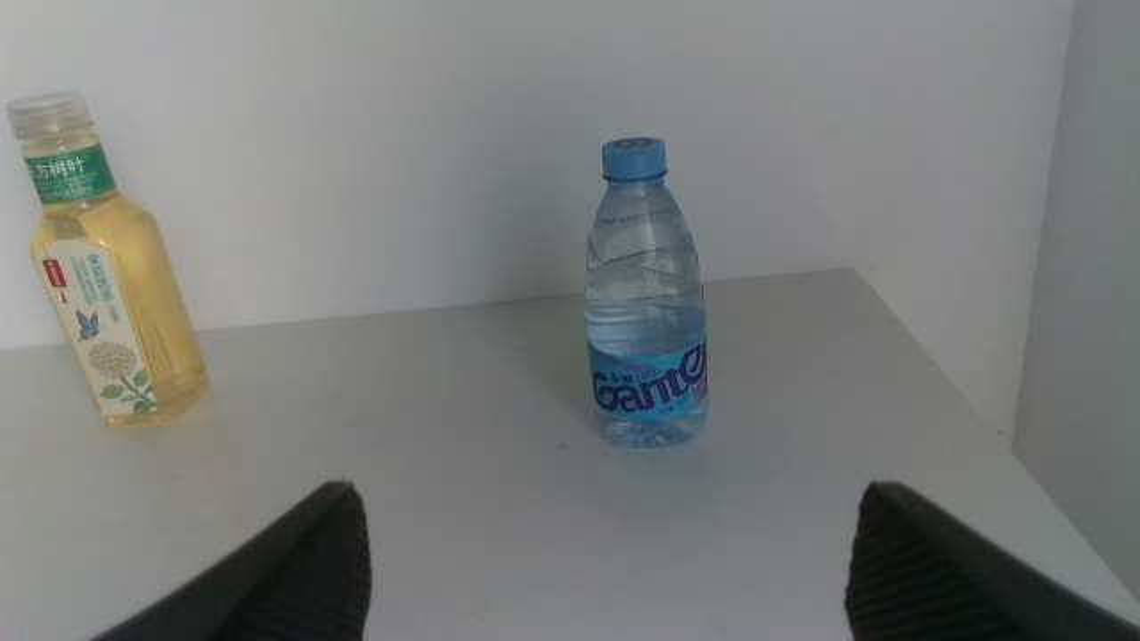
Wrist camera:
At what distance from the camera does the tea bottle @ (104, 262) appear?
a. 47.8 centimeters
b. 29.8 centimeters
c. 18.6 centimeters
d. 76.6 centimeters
a.
